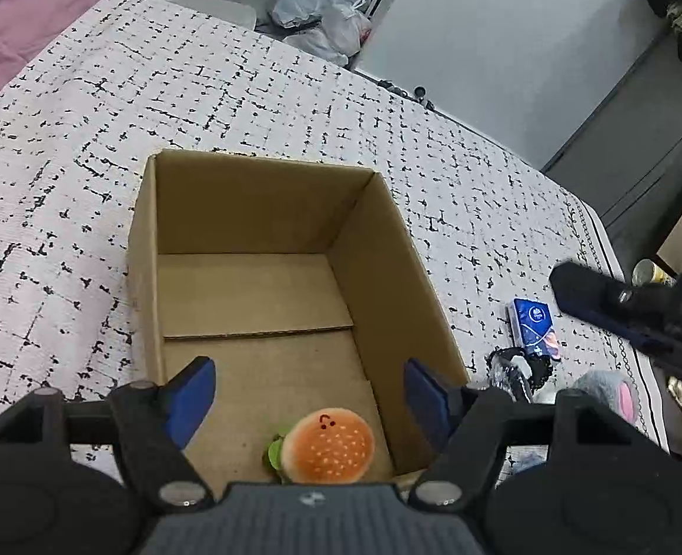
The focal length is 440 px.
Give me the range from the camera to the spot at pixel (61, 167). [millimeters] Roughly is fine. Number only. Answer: 293
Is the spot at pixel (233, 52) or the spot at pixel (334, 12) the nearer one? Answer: spot at pixel (233, 52)
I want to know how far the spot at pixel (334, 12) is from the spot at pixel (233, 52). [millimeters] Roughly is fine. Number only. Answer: 1094
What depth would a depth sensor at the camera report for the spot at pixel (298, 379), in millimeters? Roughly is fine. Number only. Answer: 289
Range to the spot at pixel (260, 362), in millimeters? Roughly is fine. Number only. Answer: 285
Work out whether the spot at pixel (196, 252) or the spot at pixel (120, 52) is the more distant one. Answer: spot at pixel (120, 52)
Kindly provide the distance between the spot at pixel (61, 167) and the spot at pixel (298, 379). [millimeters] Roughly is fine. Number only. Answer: 251
